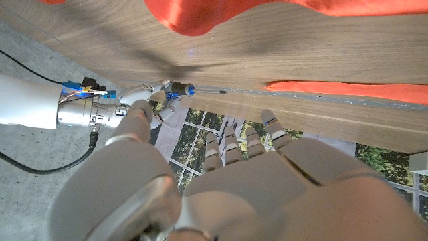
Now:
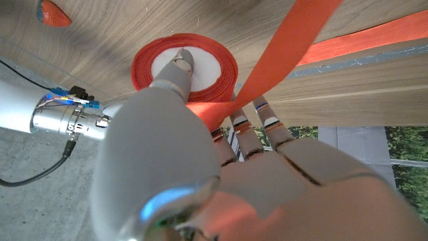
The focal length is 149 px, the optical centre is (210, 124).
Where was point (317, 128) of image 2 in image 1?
[302, 133]
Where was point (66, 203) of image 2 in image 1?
[58, 167]
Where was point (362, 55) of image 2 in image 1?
[354, 98]
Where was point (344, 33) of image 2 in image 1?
[345, 81]
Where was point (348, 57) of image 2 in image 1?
[342, 96]
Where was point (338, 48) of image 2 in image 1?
[336, 89]
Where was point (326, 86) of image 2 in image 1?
[318, 109]
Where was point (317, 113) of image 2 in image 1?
[306, 124]
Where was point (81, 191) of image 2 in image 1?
[73, 157]
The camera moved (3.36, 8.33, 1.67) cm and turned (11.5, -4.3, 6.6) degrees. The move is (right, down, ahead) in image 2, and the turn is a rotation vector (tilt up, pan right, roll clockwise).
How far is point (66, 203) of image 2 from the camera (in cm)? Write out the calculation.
Match in image 1: (58, 167)
Lens distortion: small, but non-square pixels can throw off triangulation
Depth ≈ 77.2 cm
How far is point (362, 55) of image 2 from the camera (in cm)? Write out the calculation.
Match in image 1: (354, 98)
Lens distortion: small, but non-square pixels can throw off triangulation
Depth ≈ 24.8 cm
